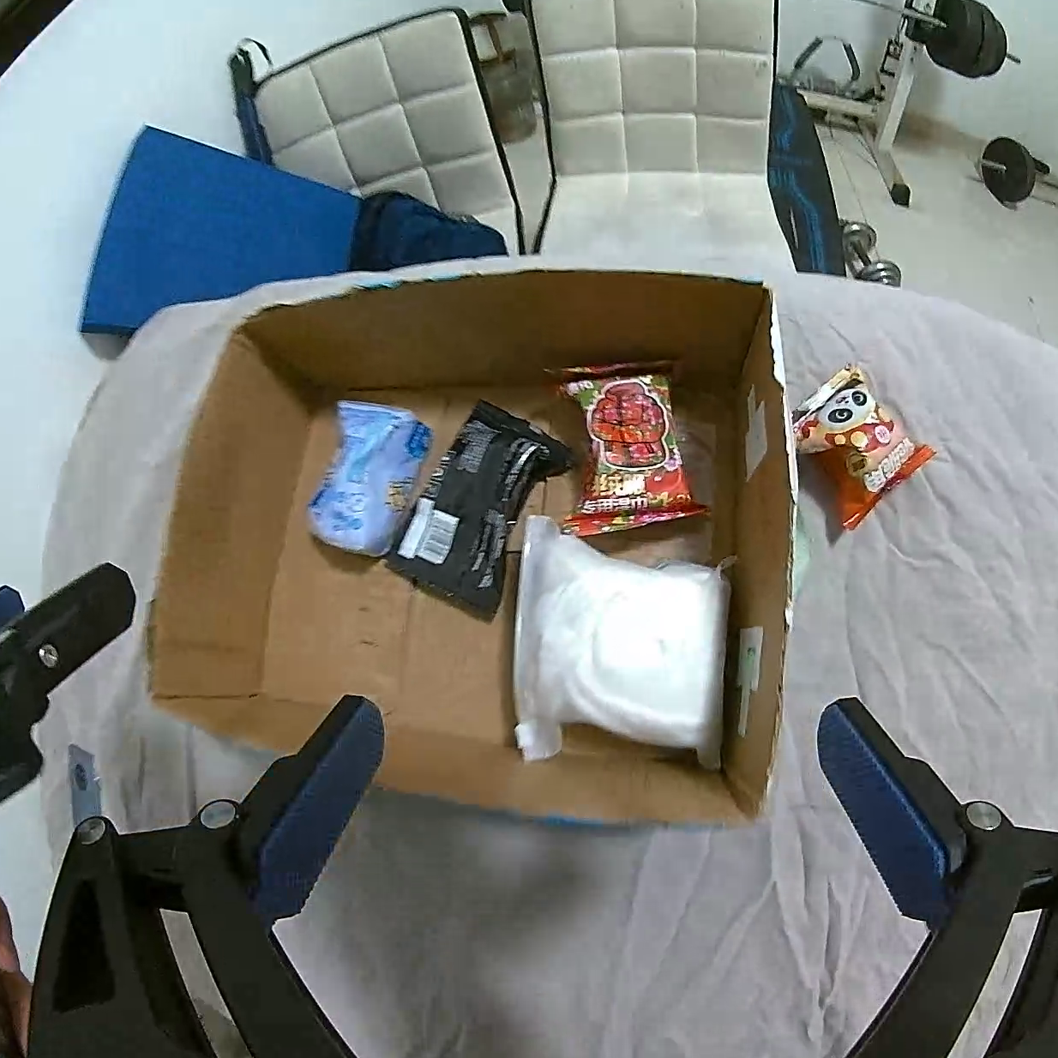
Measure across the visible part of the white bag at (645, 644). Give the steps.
Real size ≈ 10.6 cm
Edge pixels: (514, 637), (725, 649)
Size in the image = √((725 - 514)² + (649 - 637)²) = 211 px
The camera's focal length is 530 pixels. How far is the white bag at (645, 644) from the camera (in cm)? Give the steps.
Distance = focal length × real size / size in the image = 530 × 10.6 / 211 = 26.6 cm
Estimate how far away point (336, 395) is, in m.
0.36
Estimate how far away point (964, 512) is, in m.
0.30
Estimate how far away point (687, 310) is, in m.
0.26
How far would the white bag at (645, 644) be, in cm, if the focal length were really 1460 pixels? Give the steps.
Distance = focal length × real size / size in the image = 1460 × 10.6 / 211 = 73.3 cm
